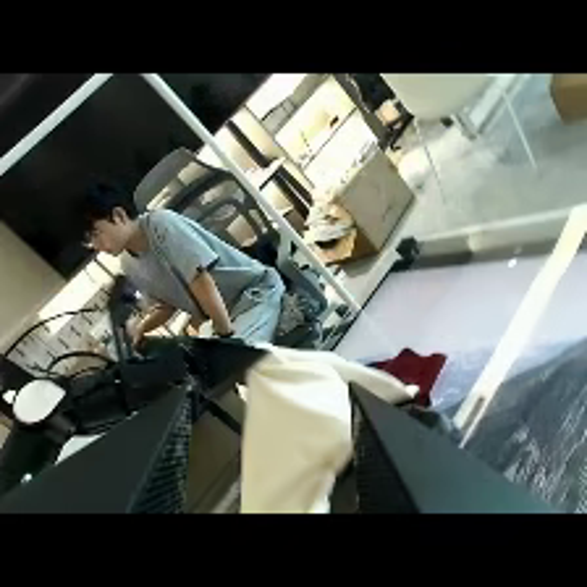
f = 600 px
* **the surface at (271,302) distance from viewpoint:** 7.9 ft
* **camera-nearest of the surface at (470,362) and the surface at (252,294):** the surface at (470,362)
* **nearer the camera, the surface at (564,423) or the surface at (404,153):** the surface at (564,423)
